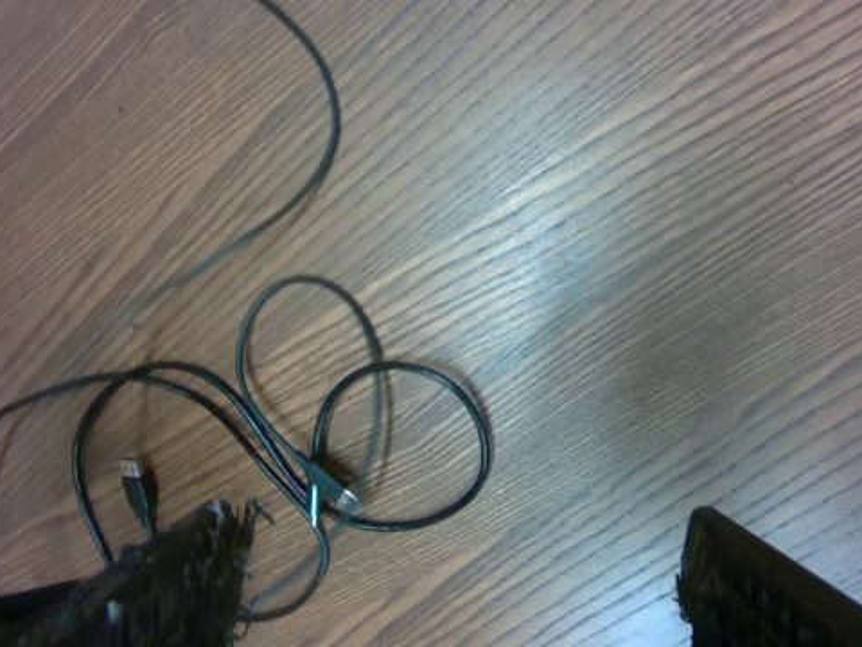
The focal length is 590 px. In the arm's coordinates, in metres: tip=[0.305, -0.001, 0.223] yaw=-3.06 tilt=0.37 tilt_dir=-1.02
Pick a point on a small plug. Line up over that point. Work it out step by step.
Small plug: at (140, 486)
Spot straight below the gripper: (546, 343)
Offset right in the picture ~ -0.261 m
Offset up in the picture ~ -0.103 m
Picture right, in the arm's axes = (cos(yaw), sin(yaw)) = (cos(-3.06), sin(-3.06)) = (-0.997, -0.082)
Picture up, in the arm's axes = (-sin(yaw), cos(yaw)) = (0.082, -0.997)
Move = offset right * picture right + offset up * picture up = -0.261 * (-0.997, -0.082) + (-0.103) * (0.082, -0.997) = (0.252, 0.124) m
Target = tip + move = (0.305, -0.001) + (0.252, 0.124) = (0.557, 0.123) m
Length of the move = sqrt(0.252**2 + 0.124**2) = 0.281 m
Lined up already (within 0.02 m)? 0.281 >= 0.02, so no
